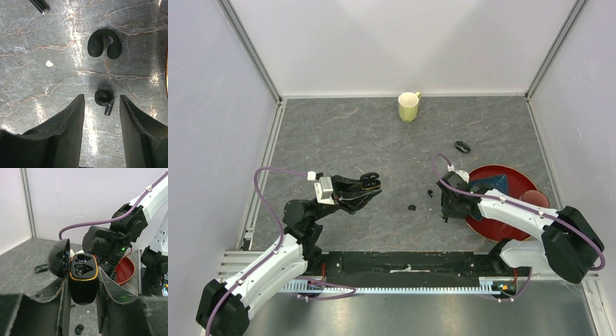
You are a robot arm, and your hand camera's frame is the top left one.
Question: fingers to the C-shaped earbud at (95, 45) how far
In metres, please.
Answer: about 0.048 meters

Question: Which side of the fingers is the small earbud at (104, 100) on, and how far over (metres)?
Answer: right 0.002 meters

